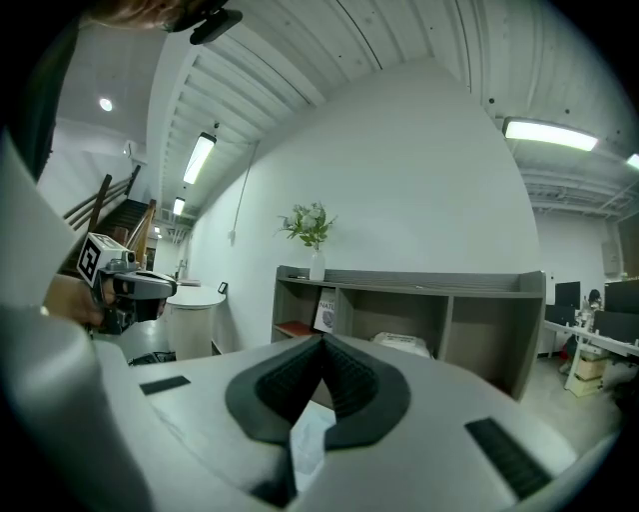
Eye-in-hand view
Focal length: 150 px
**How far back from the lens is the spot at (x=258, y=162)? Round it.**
Roughly 1.4 metres

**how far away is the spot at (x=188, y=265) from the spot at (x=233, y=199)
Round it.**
Roughly 3.0 metres

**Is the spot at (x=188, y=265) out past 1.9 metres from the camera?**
Yes

